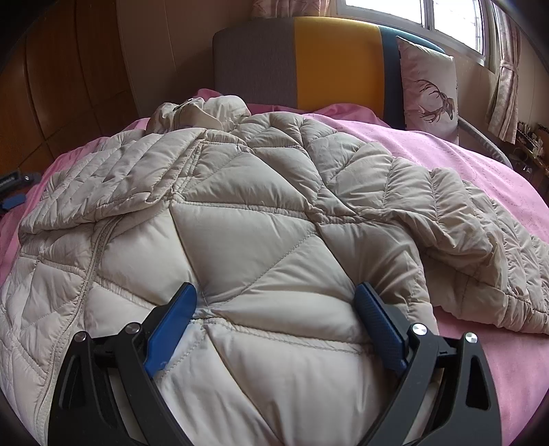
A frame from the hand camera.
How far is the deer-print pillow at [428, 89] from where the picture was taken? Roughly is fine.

54cm

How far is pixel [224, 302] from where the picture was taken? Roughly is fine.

10cm

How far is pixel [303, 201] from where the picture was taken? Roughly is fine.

13cm

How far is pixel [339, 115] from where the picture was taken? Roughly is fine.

70cm

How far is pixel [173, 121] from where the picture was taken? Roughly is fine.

21cm

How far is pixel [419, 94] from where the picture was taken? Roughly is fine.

57cm

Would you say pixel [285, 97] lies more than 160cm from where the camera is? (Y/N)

N

